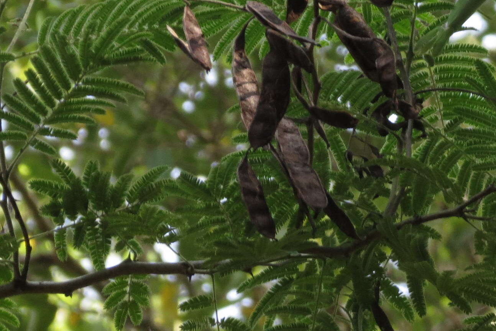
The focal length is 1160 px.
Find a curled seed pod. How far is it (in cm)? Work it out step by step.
Pixel: (244, 80)
Endpoints: (245, 25), (248, 129)
Size in pixels = sqrt((248 - 245)^2 + (129 - 25)^2) = 104 px
True size ≈ 7.0 cm
Distance = focal length * true size / size in pixels = 1160 * 7.0 / 104 = 78.1 cm
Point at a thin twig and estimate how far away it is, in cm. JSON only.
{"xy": [314, 7], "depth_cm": 76.8}
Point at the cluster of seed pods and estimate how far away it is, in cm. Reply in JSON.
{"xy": [296, 54], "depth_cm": 74.5}
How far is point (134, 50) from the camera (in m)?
0.918
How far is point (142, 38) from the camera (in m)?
0.914
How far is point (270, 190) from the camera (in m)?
0.845
